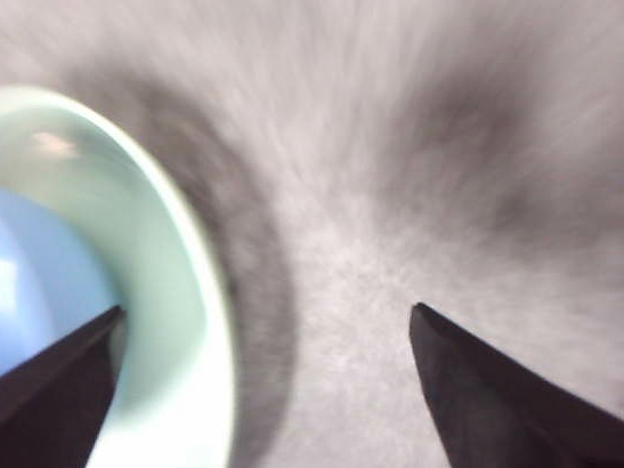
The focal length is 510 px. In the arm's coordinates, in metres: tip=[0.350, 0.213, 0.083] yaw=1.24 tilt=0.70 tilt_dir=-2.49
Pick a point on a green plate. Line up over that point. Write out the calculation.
Green plate: at (29, 142)
Spot straight below the gripper: (360, 291)
Offset right in the picture ~ -0.155 m
Offset up in the picture ~ 0.054 m
Picture right, in the arm's axes = (cos(yaw), sin(yaw)) = (cos(1.24), sin(1.24)) = (0.325, 0.946)
Picture up, in the arm's axes = (-sin(yaw), cos(yaw)) = (-0.946, 0.325)
Move = offset right * picture right + offset up * picture up = -0.155 * (0.325, 0.946) + 0.054 * (-0.946, 0.325) = (-0.101, -0.129) m
Goal = tip + move = (0.350, 0.213) + (-0.101, -0.129) = (0.249, 0.084) m
Distance to move = sqrt((-0.101)**2 + (-0.129)**2) = 0.164 m
Lined up before the move (within 0.02 m)? 0.164 >= 0.02, so no
